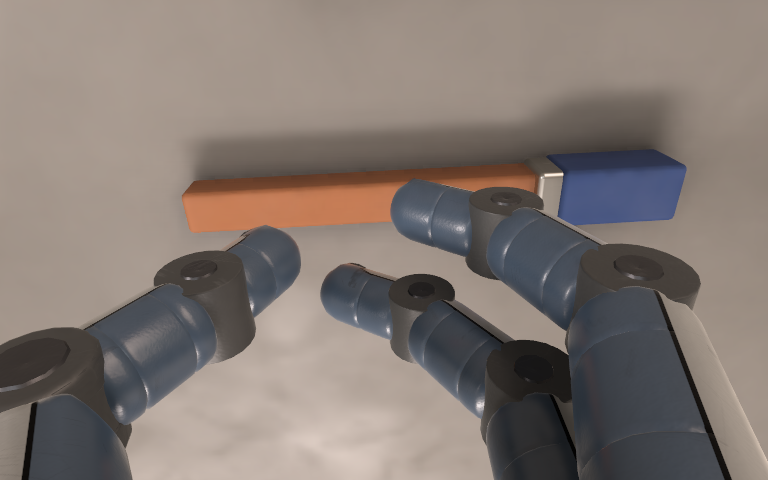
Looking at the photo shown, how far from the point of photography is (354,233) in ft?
0.648

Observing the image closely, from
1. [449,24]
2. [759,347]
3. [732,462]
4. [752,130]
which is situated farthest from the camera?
[759,347]

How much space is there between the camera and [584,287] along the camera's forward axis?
0.251 feet

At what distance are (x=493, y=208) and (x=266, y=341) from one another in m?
0.154

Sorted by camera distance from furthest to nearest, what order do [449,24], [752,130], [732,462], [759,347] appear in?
[759,347]
[752,130]
[449,24]
[732,462]

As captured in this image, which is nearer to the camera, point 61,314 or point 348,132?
point 348,132

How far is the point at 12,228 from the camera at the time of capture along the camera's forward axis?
18.7 cm

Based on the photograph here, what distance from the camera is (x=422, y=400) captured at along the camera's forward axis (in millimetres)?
245

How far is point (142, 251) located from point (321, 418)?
0.400ft

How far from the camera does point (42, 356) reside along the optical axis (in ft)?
0.250

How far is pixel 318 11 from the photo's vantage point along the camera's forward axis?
0.158 metres

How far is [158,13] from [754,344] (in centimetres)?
30.4

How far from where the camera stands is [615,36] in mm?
168

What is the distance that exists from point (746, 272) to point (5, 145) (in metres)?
0.313

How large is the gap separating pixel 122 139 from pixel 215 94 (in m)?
0.039

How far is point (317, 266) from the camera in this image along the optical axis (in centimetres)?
20.4

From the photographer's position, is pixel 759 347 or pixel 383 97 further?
pixel 759 347

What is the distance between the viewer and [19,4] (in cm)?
15.2

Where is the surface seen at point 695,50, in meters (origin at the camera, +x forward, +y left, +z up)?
(0.172, -0.113, 0.069)

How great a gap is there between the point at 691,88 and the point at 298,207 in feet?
0.505

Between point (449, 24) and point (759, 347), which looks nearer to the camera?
point (449, 24)

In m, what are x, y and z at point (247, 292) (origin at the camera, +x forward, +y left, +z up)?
(0.106, 0.030, -0.012)

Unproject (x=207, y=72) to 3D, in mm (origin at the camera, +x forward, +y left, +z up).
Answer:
(165, 62, 58)
